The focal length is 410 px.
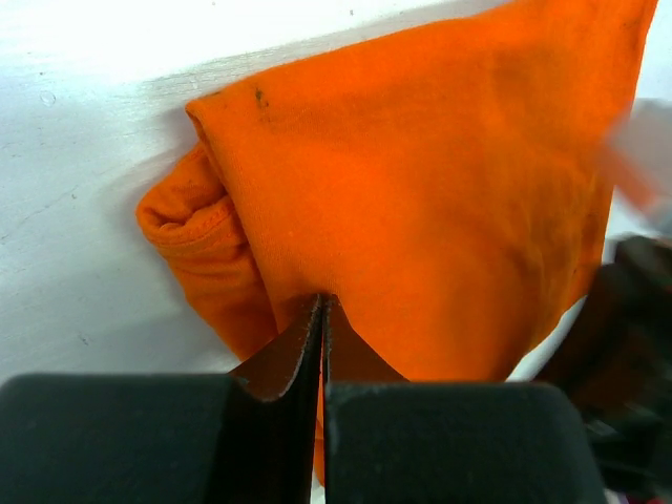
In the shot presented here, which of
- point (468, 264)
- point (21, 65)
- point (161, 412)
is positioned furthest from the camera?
point (468, 264)

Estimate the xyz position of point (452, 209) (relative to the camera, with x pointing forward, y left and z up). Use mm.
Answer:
(180, -48, 20)

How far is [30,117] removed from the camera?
0.103 m

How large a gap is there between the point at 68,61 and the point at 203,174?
42 mm

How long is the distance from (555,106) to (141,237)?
19.2cm

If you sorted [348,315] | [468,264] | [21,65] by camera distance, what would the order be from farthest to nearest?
[468,264] → [348,315] → [21,65]

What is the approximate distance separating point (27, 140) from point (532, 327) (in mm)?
247

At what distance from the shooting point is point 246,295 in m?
0.137

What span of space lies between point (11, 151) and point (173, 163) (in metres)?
0.039

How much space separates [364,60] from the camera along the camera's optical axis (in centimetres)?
13.3

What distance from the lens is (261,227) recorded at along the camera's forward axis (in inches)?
4.94

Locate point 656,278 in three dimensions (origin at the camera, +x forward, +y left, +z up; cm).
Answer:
(13.5, -10.5, -0.8)

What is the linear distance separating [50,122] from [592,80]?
0.231 meters

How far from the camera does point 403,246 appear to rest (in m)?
0.168

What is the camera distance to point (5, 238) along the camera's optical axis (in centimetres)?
10.7

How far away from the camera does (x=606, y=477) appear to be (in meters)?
0.178

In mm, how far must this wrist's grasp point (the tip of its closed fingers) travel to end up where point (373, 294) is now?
26

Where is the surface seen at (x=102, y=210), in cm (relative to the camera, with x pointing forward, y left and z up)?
(11.8, 7.0, 1.3)

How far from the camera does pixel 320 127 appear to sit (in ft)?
0.435

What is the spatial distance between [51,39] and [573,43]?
0.671ft

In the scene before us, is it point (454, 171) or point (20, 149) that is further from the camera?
point (454, 171)

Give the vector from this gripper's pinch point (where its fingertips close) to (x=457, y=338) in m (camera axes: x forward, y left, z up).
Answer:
(0.055, -0.065, -0.017)

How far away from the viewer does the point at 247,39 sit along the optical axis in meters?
0.127

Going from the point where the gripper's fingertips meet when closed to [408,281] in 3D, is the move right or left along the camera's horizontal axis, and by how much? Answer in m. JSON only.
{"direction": "right", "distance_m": 0.036}

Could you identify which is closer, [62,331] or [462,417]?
[462,417]

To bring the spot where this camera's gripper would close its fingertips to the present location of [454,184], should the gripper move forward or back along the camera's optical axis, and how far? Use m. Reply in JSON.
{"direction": "forward", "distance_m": 0.027}

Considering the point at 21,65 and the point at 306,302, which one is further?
the point at 306,302
